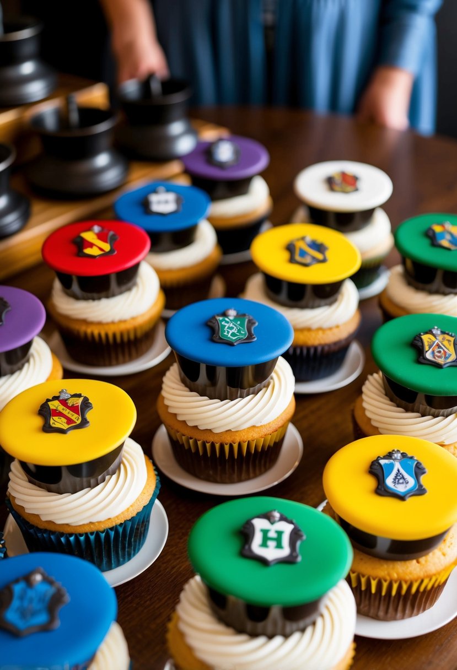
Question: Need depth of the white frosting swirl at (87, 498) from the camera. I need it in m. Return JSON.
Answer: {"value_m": 0.550}

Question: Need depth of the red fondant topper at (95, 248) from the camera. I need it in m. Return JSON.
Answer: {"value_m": 0.666}

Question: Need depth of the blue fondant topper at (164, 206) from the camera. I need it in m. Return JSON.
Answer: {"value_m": 0.727}

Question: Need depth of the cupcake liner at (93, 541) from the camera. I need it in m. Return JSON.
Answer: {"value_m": 0.551}

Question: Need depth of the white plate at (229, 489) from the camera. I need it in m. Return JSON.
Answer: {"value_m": 0.610}

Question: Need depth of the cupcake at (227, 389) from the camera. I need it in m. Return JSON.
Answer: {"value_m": 0.597}

